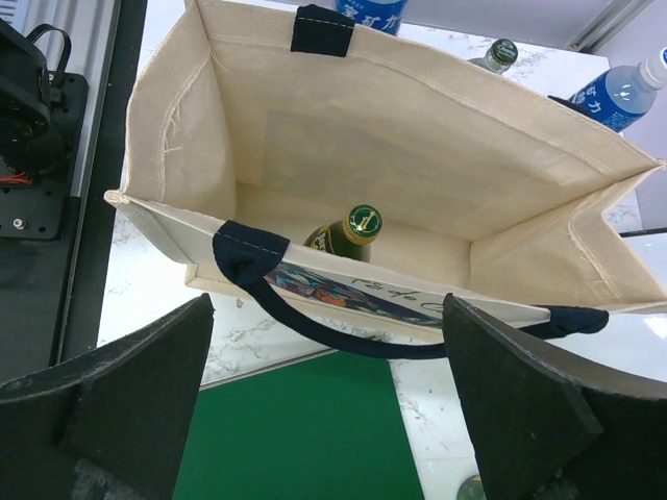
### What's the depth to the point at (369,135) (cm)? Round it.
35 centimetres

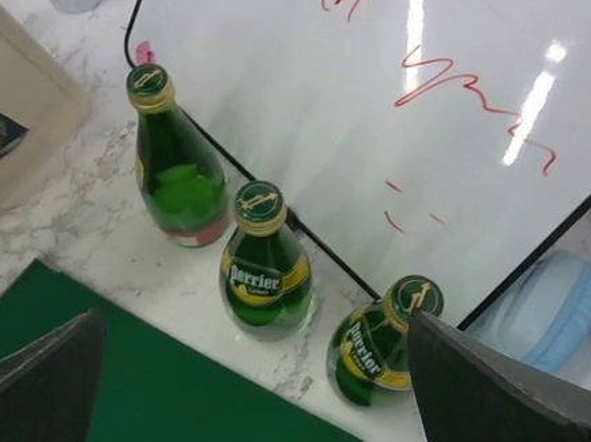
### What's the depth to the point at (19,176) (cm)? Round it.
48 centimetres

